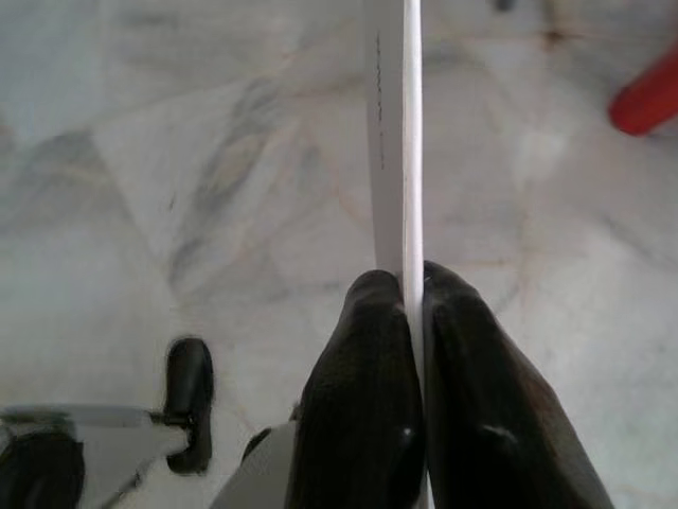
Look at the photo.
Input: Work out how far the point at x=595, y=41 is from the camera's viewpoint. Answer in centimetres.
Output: 86.6
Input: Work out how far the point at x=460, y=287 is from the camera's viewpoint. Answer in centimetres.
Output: 7.4
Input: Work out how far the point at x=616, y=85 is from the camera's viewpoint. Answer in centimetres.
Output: 85.2
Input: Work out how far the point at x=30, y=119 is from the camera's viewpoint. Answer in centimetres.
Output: 83.8
